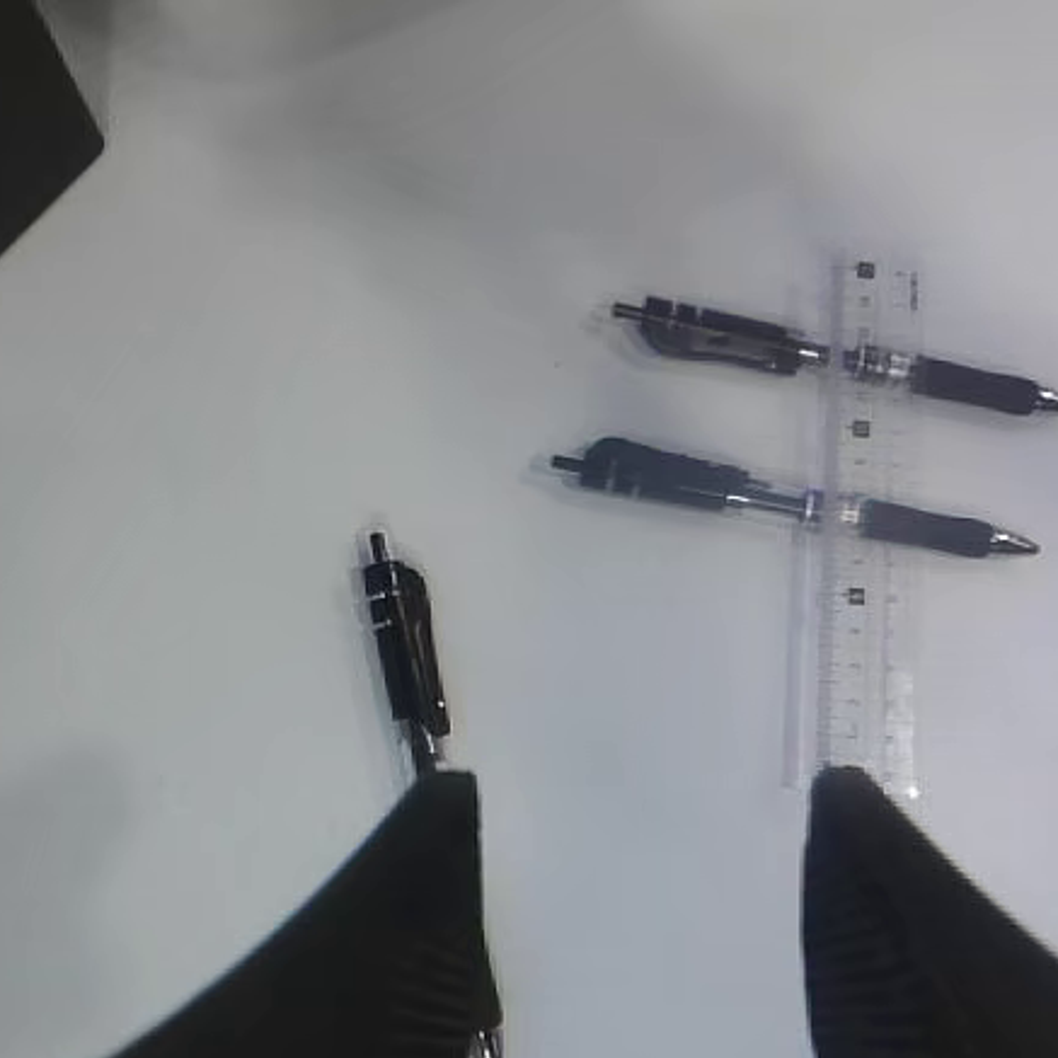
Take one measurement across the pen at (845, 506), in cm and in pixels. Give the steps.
Physical size ≈ 14.3 cm
Edge pixels: (559, 455), (1033, 541)
Apparent size = √((1033 - 559)² + (541 - 455)²) = 482 px
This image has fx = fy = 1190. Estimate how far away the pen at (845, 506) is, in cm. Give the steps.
Distance from the camera = focal length × physical size / apparent size = 1190 × 14.3 / 482 = 35.3 cm
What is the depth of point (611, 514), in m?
0.342
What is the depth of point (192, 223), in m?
0.339
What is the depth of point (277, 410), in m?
0.332
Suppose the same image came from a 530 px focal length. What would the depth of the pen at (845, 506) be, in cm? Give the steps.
Distance from the camera = focal length × physical size / apparent size = 530 × 14.3 / 482 = 15.7 cm
